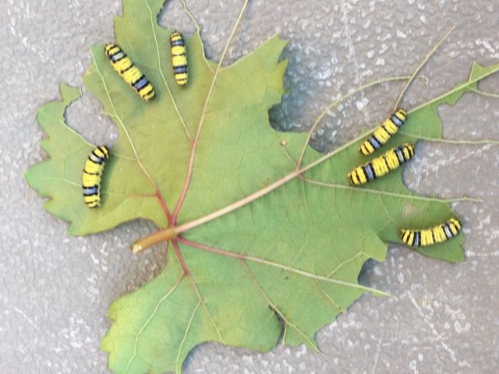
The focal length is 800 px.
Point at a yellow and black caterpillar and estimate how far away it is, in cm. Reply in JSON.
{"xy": [381, 164], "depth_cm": 18.1}
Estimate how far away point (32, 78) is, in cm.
19.8
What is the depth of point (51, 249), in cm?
20.3
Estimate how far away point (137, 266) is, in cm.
20.0
